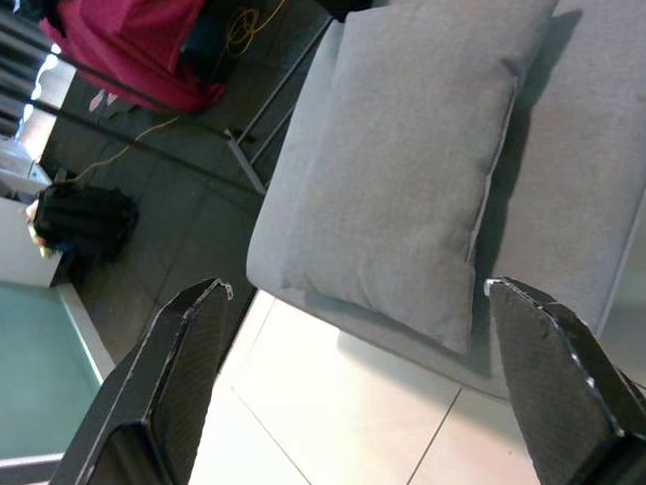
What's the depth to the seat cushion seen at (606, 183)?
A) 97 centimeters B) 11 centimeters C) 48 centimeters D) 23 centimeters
C
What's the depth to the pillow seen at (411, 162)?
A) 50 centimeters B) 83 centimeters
A
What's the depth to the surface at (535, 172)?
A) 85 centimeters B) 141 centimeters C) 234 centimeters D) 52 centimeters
D
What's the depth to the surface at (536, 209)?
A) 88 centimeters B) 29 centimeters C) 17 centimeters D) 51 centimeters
D
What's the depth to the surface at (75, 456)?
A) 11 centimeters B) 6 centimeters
B
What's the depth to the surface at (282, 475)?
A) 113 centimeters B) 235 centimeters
A
